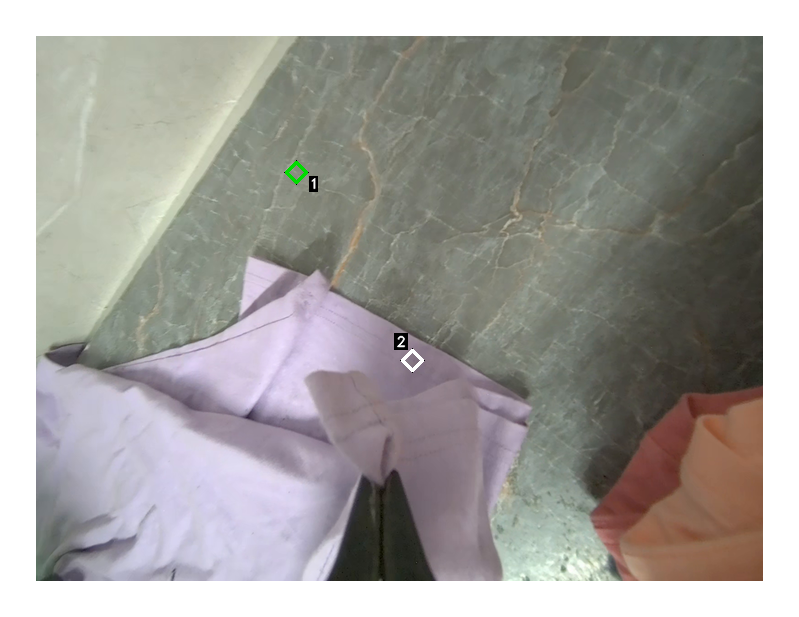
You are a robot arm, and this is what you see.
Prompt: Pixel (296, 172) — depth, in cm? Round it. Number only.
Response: 24

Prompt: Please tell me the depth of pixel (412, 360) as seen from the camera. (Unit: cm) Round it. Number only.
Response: 20

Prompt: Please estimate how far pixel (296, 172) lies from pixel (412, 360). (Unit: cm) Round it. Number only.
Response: 17

